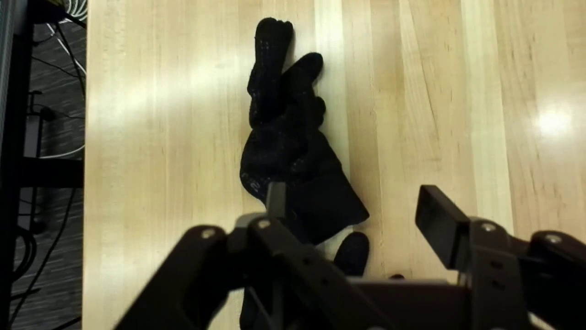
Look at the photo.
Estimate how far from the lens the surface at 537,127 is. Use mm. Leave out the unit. 286
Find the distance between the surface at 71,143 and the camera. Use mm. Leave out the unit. 1500
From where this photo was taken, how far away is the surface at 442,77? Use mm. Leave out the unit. 303
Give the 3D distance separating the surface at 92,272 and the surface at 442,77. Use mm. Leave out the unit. 403
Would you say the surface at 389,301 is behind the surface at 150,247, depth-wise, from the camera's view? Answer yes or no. No
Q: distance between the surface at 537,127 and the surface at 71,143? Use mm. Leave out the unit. 1706
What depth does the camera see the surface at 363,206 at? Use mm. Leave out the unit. 298
